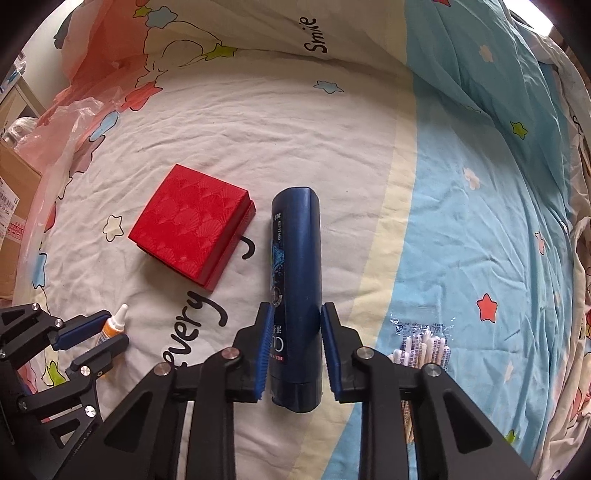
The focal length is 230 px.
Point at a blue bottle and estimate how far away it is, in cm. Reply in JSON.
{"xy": [297, 266], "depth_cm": 12.5}
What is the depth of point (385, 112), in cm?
21.1
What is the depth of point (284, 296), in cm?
12.3
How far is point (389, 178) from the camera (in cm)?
18.6
